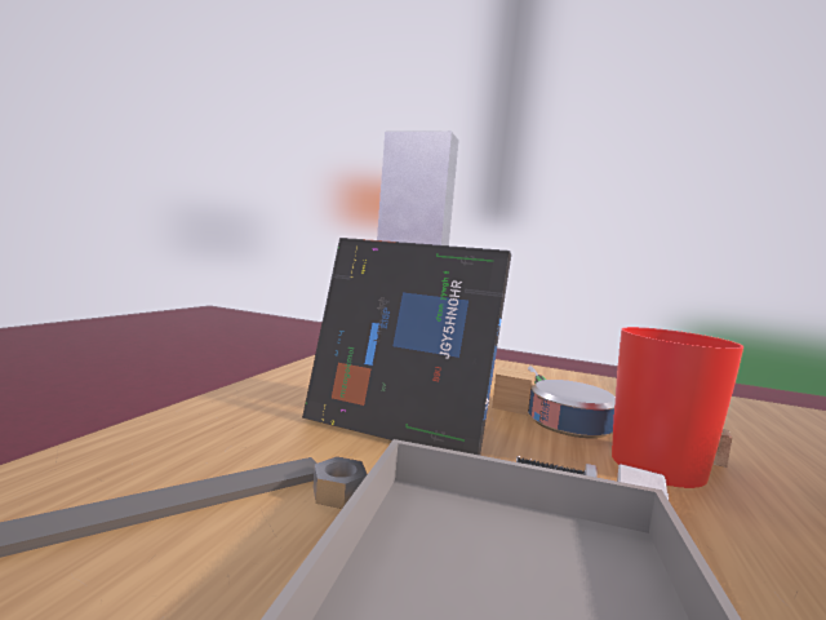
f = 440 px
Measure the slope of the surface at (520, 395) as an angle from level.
90 degrees.
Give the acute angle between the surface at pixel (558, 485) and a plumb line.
0 degrees.
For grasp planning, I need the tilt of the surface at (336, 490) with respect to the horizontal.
89 degrees.
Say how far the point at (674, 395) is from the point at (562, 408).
11 cm.
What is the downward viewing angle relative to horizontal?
7 degrees.
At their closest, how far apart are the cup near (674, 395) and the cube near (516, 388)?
9 cm.
